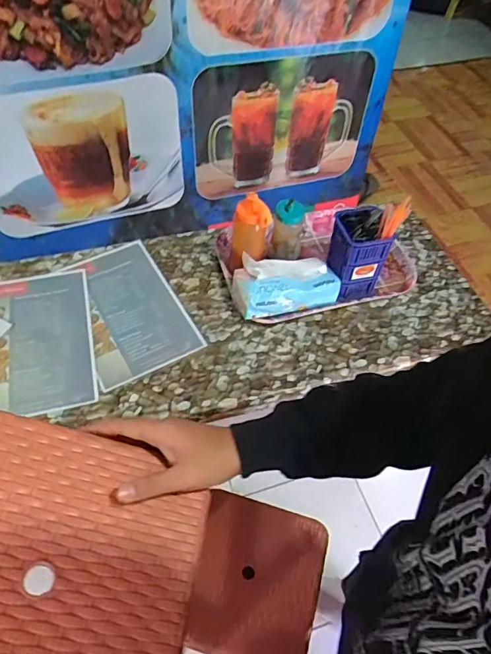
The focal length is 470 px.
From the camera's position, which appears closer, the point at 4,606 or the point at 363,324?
the point at 4,606

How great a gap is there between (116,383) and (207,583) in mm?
423

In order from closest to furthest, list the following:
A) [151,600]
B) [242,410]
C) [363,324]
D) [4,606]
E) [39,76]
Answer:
[4,606]
[151,600]
[242,410]
[363,324]
[39,76]

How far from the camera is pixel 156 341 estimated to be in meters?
0.95

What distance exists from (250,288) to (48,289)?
16.92 inches

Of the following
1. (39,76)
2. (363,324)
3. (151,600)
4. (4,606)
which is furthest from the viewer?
(39,76)

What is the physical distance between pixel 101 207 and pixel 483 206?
2.11m

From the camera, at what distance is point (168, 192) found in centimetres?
151.1

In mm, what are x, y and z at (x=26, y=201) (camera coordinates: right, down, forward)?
(-621, -356, 1339)

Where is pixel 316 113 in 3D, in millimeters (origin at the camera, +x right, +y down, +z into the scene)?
(226, -682, 1506)

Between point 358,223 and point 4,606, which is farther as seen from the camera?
point 358,223

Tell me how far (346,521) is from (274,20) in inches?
56.72

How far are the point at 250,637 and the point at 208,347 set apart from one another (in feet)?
1.79

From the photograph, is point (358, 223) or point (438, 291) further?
point (438, 291)

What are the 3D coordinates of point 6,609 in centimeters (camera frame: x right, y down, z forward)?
(-19.8, 23.5, 39.3)

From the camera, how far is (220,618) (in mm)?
882

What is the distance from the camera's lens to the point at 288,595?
0.92 metres

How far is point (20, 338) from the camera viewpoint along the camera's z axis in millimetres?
916

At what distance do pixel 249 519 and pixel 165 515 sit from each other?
0.54 m

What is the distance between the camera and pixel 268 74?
134.0cm

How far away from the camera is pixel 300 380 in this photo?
90.7 cm

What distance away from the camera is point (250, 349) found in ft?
3.11

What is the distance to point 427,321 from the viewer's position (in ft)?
3.31
